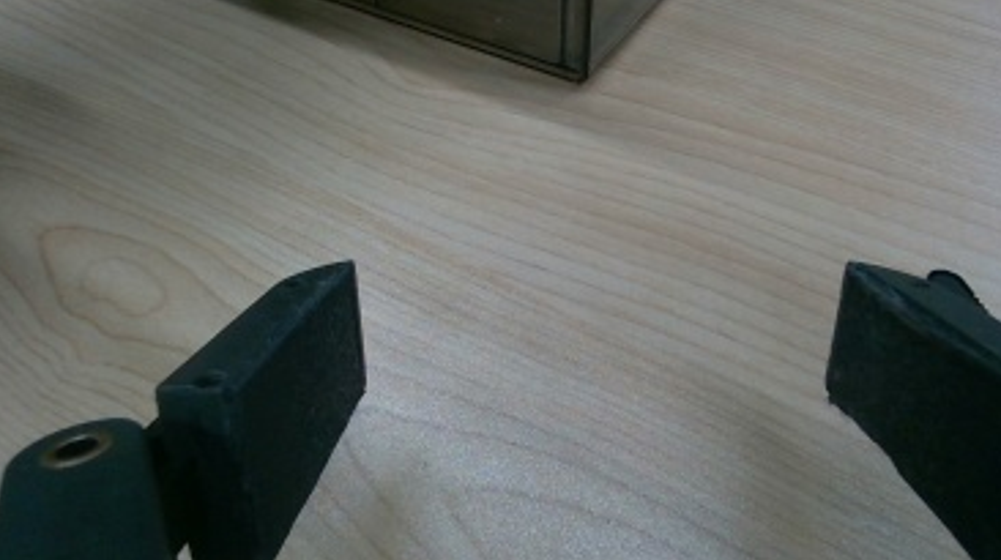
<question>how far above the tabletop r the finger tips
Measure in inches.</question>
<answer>0.8</answer>
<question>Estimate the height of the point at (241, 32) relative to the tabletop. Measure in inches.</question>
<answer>0.0</answer>
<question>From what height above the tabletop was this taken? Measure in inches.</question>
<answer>4.4</answer>
